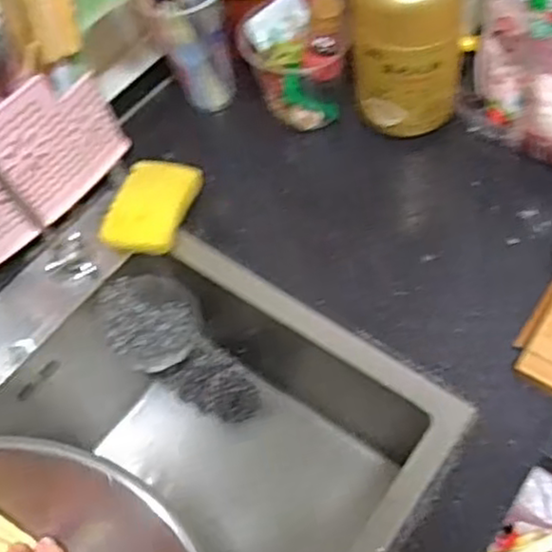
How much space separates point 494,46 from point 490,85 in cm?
4.3

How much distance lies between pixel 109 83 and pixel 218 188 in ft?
0.533

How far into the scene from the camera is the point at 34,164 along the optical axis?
0.679m

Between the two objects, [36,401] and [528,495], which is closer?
[528,495]

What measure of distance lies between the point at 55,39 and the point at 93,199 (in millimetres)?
171

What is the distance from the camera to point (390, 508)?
57.5 cm

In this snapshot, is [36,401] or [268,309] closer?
[268,309]

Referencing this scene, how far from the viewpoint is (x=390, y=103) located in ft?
2.316

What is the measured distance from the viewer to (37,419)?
2.560 feet

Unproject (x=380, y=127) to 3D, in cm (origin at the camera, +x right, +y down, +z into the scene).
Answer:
(11.4, -16.0, 74.9)

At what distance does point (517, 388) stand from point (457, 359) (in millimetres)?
59

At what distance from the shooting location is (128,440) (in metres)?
0.816

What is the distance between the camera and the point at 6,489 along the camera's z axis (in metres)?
0.524

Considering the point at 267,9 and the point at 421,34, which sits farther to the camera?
the point at 267,9

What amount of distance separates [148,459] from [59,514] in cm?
25.0

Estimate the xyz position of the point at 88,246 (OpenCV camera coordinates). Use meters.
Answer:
(-0.175, -0.028, 0.723)

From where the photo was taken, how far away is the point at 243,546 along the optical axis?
0.763 m

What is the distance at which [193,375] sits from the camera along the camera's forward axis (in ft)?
2.781

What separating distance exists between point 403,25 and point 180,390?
18.88 inches

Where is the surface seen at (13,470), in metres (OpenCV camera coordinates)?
(-0.176, 0.135, 0.525)

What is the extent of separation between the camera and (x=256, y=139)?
82.3 cm
